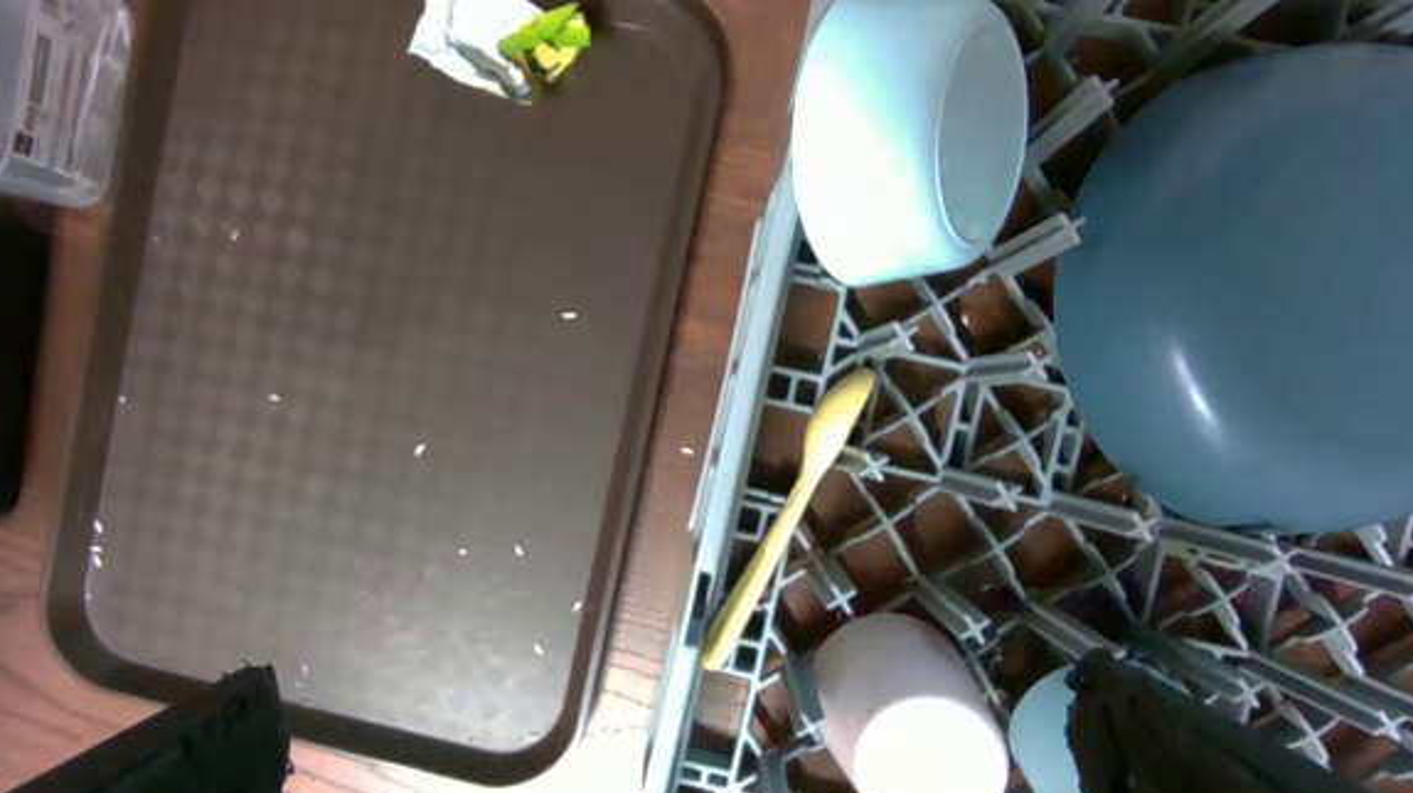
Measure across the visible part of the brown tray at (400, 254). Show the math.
Real size ≈ 35.1 cm
Edge pixels: (290, 720), (430, 70)
Size in pixels = √((430 − 290)² + (720 − 70)²) = 665 px
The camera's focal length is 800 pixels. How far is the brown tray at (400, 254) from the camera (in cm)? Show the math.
Depth = focal length × real size ÷ size in pixels = 800 × 35.1 ÷ 665 = 42.2 cm
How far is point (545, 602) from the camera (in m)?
0.414
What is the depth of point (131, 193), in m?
0.421
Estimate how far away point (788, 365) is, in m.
0.399
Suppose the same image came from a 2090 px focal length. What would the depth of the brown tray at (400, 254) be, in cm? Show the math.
Depth = focal length × real size ÷ size in pixels = 2090 × 35.1 ÷ 665 = 110.3 cm
